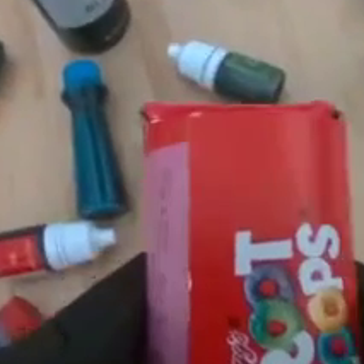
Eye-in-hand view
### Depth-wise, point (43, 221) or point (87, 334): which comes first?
point (87, 334)

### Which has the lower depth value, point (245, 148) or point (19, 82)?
point (245, 148)

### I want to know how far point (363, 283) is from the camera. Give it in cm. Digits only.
8.8

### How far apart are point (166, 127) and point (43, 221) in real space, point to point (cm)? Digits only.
15.8

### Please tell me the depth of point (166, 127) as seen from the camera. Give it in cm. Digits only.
8.3

